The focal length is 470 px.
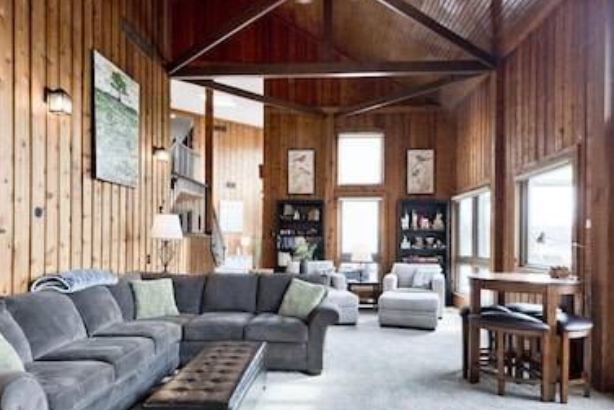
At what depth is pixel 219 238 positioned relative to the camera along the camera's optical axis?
10.1m

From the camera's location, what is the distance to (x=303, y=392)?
356cm

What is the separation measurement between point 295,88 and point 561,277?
638 cm

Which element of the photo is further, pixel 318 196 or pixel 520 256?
pixel 318 196

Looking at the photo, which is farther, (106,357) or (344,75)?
(344,75)

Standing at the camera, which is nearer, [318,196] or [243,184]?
[318,196]

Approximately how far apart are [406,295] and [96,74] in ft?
15.2

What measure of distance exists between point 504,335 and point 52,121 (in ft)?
13.8

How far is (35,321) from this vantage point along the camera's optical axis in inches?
120

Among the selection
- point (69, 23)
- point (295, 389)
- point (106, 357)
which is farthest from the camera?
point (69, 23)

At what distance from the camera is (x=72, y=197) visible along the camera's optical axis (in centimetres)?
441

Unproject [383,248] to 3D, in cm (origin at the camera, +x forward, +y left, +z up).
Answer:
(894, -147, -85)

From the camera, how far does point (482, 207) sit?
7691 mm

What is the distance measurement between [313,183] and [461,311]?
533 cm

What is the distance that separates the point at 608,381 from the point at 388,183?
5767 millimetres

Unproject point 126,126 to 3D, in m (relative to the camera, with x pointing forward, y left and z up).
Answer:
(5.47, 2.09, 0.90)

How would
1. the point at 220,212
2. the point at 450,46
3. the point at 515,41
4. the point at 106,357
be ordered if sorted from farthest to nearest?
the point at 220,212 > the point at 450,46 > the point at 515,41 > the point at 106,357

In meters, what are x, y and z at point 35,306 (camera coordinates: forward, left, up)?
(3.16, 1.86, -0.70)

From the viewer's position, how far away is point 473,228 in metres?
7.98

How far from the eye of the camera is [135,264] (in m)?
5.79

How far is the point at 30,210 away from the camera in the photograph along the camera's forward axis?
3769mm

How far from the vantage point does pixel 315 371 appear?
159 inches

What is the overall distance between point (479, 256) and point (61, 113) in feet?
20.8
